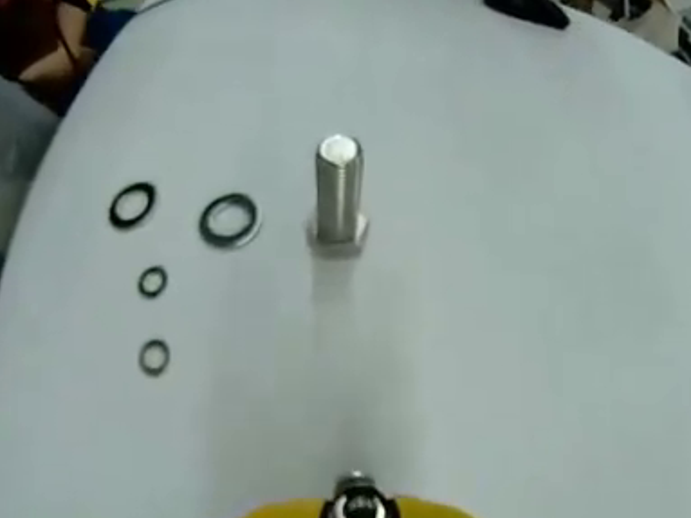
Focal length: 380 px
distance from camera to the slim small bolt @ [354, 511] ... 11cm
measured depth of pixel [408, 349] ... 18cm
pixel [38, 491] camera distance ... 13cm
